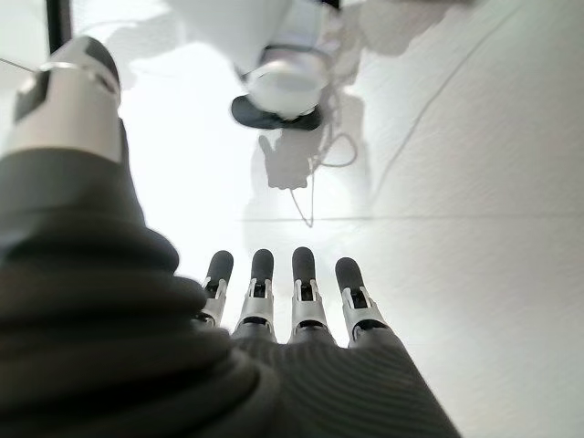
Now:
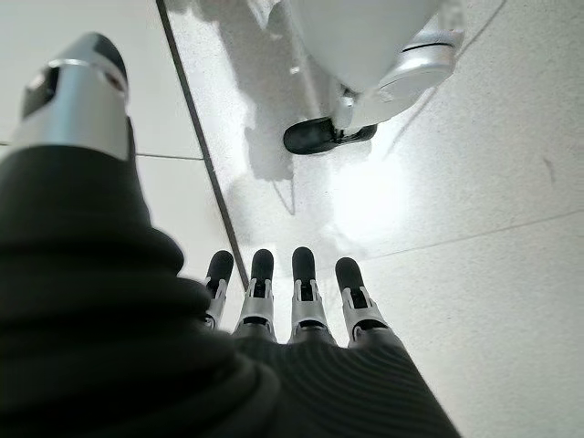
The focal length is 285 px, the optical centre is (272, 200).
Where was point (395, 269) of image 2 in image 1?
[216, 235]
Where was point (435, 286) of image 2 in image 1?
[246, 257]
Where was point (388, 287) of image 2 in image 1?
[205, 250]
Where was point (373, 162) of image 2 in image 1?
[219, 131]
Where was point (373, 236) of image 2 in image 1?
[204, 200]
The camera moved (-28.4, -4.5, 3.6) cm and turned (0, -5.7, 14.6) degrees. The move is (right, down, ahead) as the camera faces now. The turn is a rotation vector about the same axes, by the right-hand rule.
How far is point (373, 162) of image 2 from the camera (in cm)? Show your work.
Match in image 1: (219, 131)
Lens distortion: small
Without the rotation = (219, 131) rotated by (0, 5.7, -14.6) degrees = (232, 144)
Disparity in x = 232 - 373 = -141 px
Pixels from centre = 232 - 272 = -40 px
Depth = (focal length × move right - pixels from centre × move ahead) / disparity = (285 × (-28.4) - (-40) × 3.6) / (-141) = (-8094 - (-144)) / (-141) = -7950 / (-141) = 56.4 cm
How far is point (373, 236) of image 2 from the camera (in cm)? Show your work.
Match in image 1: (204, 200)
Lens distortion: small
Without the rotation = (204, 200) rotated by (0, 5.7, -14.6) degrees = (235, 213)
Disparity in x = 235 - 373 = -138 px
Pixels from centre = 235 - 272 = -37 px
Depth = (focal length × move right - pixels from centre × move ahead) / disparity = (285 × (-28.4) - (-37) × 3.6) / (-138) = (-8094 - (-133.2)) / (-138) = -7960.8 / (-138) = 57.7 cm
